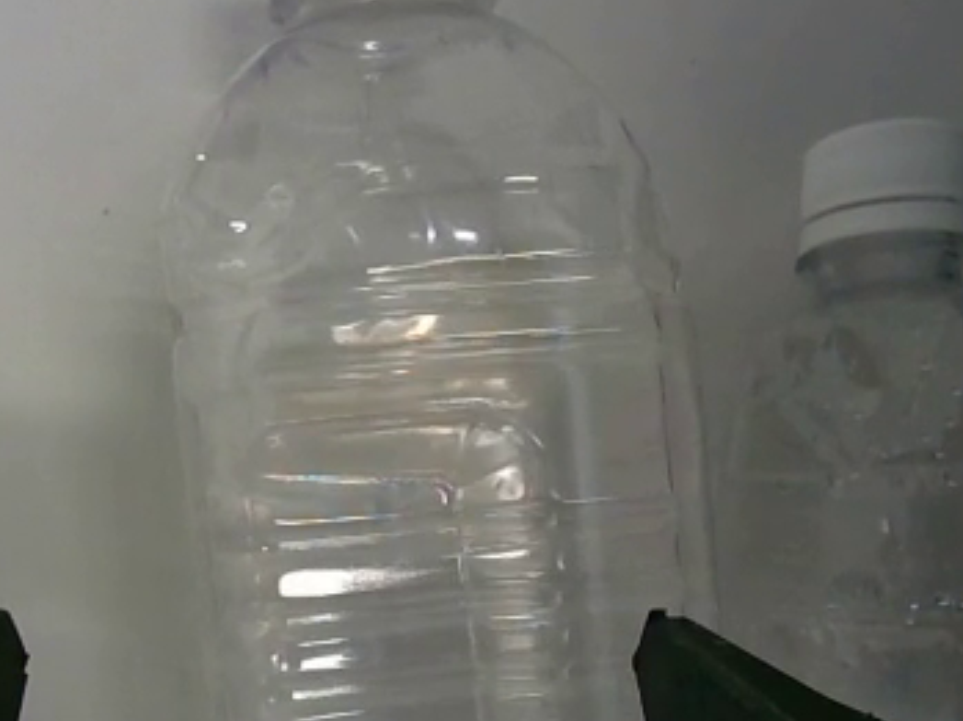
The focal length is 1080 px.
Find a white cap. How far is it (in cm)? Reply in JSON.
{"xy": [889, 172], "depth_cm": 18.9}
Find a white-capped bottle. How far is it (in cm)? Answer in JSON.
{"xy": [906, 551], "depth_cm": 17.6}
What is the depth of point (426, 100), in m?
0.175
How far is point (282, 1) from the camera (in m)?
0.181
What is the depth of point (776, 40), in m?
0.229
